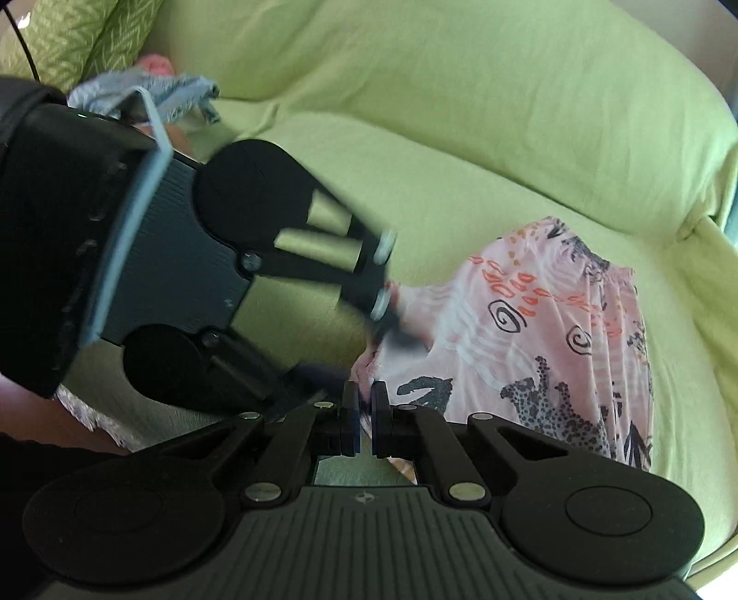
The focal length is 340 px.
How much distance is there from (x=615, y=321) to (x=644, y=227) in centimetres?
40.1

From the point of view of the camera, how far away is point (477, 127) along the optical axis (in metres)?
0.473

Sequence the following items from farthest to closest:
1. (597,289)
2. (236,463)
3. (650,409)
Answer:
1. (597,289)
2. (650,409)
3. (236,463)

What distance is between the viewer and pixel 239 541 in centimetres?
4.4

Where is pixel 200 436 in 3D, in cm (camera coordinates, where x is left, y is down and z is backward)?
(3.9, 3.1, -7.4)

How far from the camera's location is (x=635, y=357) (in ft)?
0.868

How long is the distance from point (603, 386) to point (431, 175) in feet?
1.164

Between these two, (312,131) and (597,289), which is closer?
(597,289)

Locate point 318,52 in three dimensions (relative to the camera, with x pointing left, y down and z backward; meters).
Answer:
(0.072, -0.424, -0.448)

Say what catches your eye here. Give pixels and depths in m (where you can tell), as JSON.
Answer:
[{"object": "yellow-green throw", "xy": [461, 162], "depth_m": 0.514}, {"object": "crumpled pale blue cloth", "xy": [152, 90]}]

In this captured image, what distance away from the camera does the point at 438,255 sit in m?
0.350

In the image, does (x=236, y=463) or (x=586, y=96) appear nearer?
(x=236, y=463)

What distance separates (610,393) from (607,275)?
0.611ft

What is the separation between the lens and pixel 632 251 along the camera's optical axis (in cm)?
49.8

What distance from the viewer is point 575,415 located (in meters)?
0.216

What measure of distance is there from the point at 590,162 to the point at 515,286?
1.254 feet

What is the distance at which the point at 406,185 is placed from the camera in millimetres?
424

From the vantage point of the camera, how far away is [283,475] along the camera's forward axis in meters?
0.062
